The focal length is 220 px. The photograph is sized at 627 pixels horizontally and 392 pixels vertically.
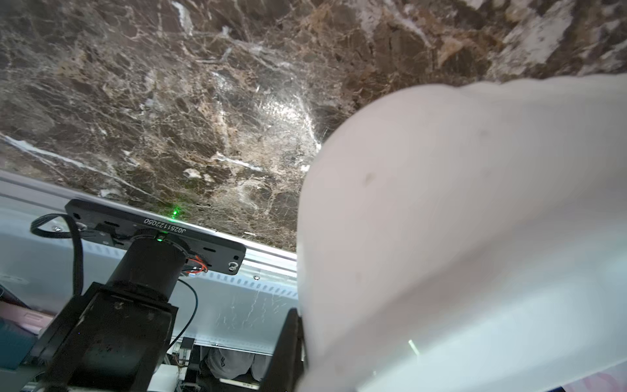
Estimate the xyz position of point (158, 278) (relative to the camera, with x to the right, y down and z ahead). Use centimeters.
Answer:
(-17.4, 9.1, 25.8)

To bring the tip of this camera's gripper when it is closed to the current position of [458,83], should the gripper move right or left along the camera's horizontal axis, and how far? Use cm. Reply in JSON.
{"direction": "right", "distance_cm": 10.1}

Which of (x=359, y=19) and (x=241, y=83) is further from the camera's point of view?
(x=241, y=83)

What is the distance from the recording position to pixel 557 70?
0.138 meters

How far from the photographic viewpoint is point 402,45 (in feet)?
0.438

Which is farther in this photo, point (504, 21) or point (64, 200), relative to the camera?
point (64, 200)

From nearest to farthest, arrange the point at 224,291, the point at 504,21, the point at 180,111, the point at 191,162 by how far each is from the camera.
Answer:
the point at 504,21 → the point at 180,111 → the point at 191,162 → the point at 224,291

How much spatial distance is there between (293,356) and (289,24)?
15.4 centimetres

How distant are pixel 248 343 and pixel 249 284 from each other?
36.8cm

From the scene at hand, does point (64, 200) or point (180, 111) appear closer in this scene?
point (180, 111)

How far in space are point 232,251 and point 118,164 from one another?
0.483 ft

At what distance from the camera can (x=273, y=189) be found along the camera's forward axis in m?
0.220

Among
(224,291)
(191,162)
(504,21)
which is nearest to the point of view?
(504,21)

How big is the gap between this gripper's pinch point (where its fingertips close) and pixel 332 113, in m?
0.130

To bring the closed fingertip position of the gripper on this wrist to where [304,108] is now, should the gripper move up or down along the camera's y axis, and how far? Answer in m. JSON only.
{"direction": "up", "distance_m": 0.111}

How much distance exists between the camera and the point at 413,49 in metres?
0.134

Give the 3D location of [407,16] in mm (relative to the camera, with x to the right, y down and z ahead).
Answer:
(57, -95, 124)

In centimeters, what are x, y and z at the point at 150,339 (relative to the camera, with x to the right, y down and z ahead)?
(-15.8, 13.7, 22.3)

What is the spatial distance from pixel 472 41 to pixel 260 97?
13.6 cm

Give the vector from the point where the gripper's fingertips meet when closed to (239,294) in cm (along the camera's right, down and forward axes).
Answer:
(-12.0, 11.3, 29.6)

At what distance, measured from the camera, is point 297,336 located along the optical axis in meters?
0.076

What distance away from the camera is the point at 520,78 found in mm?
142

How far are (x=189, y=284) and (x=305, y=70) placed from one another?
0.293 metres

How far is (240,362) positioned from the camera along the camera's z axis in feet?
2.462

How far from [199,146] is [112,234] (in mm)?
173

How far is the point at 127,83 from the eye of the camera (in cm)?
15.5

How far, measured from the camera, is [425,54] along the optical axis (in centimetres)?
13.6
